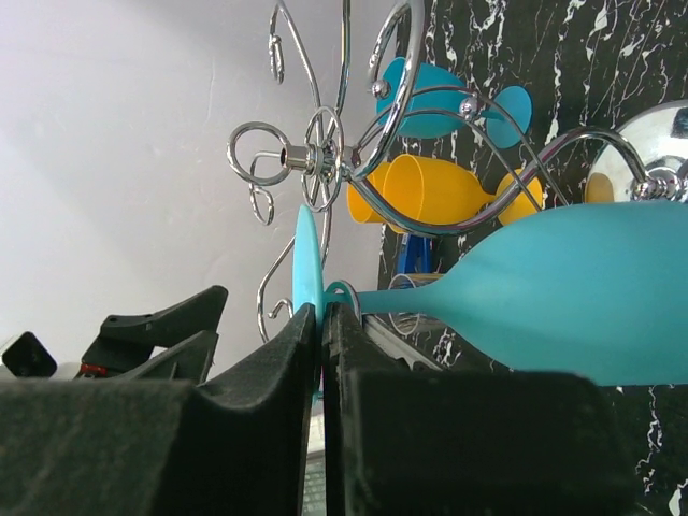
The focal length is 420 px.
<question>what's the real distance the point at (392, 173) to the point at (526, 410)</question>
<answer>459mm</answer>
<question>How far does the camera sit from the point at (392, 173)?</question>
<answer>476mm</answer>
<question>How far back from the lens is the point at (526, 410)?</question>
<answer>33mm</answer>
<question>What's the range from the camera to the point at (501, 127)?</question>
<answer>527mm</answer>
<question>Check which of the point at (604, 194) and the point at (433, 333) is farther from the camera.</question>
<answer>the point at (433, 333)</answer>
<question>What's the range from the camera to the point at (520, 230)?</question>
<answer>170mm</answer>
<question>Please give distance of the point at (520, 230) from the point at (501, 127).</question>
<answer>409mm</answer>
